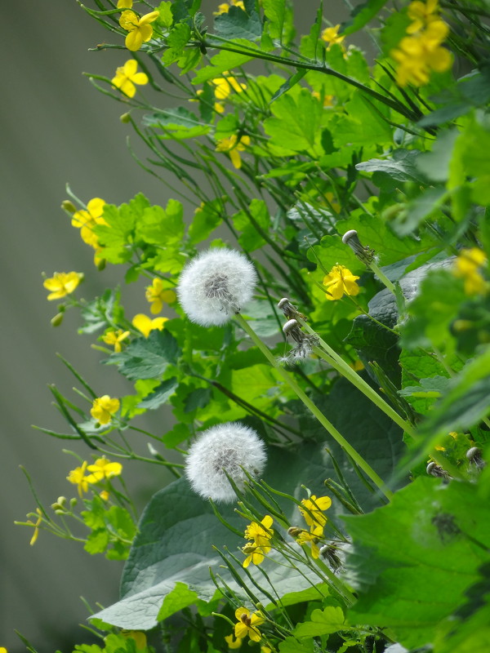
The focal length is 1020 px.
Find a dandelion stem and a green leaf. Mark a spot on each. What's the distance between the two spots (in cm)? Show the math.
Dandelion stem: pixel (316, 410), depth ≈ 46.9 cm
Green leaf: pixel (147, 356), depth ≈ 65.4 cm
Offset across the image ≈ 9.7 cm
Depth offset = 65.4 − 46.9 = 18.5 cm
Straight-line distance = √(offset across the image² + depth offset²) = √(9.7² + 18.5²) = 20.9 cm
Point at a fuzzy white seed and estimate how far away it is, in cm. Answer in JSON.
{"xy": [224, 460], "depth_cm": 56.4}
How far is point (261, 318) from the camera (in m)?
0.736
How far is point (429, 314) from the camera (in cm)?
31.2
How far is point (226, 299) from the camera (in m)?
0.523
